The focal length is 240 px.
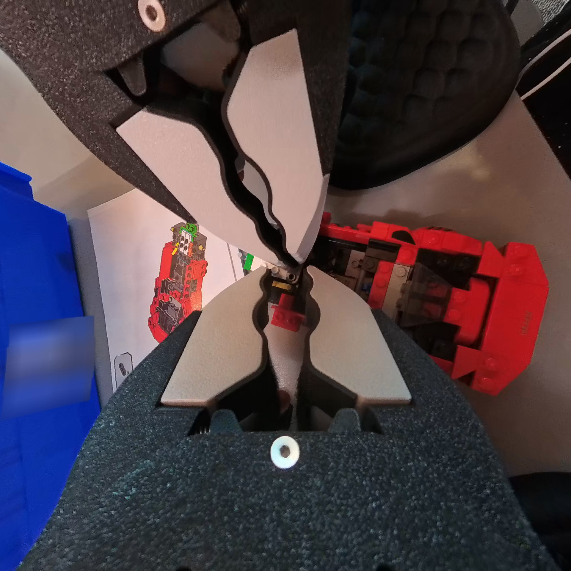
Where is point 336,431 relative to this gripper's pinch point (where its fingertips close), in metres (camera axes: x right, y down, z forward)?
(0.012, 0.043, -0.088)

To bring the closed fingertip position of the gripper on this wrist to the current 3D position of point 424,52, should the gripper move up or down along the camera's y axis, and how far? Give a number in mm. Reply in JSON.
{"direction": "up", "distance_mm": 119}

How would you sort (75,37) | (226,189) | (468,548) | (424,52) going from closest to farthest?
(468,548) → (75,37) → (226,189) → (424,52)

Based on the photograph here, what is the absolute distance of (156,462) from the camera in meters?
0.049

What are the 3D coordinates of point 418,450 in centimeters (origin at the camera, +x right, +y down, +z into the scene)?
(2.9, 3.6, 5.3)

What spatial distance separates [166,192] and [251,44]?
0.181ft

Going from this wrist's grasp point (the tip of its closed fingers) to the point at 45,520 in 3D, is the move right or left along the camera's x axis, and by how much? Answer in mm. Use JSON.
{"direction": "left", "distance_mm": 134}

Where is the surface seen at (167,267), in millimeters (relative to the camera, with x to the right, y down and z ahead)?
(-91, -14, 184)

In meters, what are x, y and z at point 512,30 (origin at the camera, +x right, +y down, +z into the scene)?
(0.116, -0.130, 0.122)

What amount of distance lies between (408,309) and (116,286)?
0.695 ft

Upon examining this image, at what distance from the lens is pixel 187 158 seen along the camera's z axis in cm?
8.4

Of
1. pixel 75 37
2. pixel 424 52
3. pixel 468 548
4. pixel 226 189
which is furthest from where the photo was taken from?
pixel 424 52

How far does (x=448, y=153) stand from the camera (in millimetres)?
140

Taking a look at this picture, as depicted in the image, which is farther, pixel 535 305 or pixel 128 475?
pixel 535 305

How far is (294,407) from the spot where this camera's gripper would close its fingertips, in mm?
85

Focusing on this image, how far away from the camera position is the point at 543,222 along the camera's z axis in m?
0.125

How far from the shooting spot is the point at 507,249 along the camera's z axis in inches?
4.01

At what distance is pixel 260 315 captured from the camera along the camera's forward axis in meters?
0.099

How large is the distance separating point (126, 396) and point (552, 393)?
18.2cm

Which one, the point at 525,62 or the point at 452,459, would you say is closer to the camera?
the point at 452,459

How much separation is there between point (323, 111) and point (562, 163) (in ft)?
0.481

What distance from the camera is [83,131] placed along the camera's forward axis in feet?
0.255

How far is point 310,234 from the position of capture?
0.115 m

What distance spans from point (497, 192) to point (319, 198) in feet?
0.361

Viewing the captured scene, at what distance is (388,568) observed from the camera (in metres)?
0.037

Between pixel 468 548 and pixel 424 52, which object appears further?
pixel 424 52

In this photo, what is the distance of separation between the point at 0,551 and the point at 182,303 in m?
0.144
